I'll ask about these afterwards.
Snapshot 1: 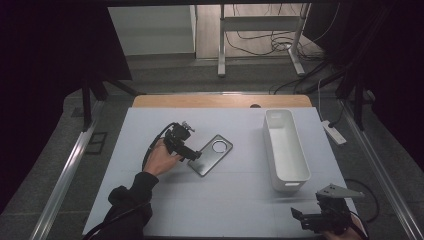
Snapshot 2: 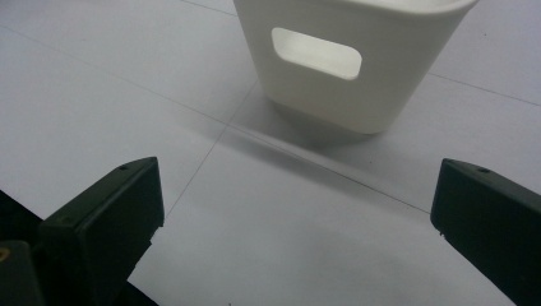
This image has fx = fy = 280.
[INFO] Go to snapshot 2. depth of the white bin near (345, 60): 198 millimetres
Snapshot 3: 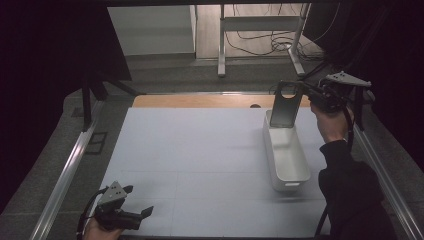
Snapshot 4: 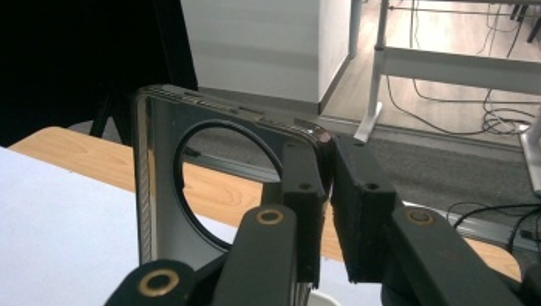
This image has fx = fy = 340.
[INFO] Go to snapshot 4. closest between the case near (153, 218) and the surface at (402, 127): the case near (153, 218)
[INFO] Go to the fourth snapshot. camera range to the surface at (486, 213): 1199 millimetres
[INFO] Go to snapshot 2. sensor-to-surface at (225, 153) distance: 180 millimetres
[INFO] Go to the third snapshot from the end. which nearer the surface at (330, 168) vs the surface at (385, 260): the surface at (385, 260)
